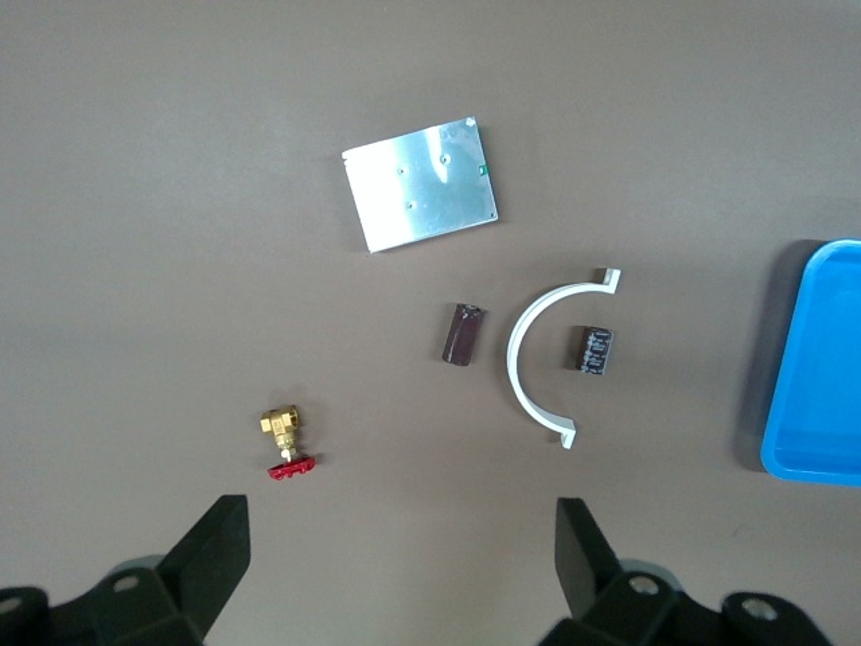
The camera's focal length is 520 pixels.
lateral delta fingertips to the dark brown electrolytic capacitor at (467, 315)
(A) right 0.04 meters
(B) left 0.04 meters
(A)

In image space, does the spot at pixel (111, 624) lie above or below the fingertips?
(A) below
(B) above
(A)

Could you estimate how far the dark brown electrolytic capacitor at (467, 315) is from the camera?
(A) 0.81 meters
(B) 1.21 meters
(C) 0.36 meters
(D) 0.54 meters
(D)

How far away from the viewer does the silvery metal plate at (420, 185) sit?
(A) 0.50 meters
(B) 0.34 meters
(A)

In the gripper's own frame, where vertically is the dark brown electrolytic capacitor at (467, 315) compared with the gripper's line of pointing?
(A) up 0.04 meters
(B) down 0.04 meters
(A)

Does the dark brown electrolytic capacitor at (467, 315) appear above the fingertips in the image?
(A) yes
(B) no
(A)

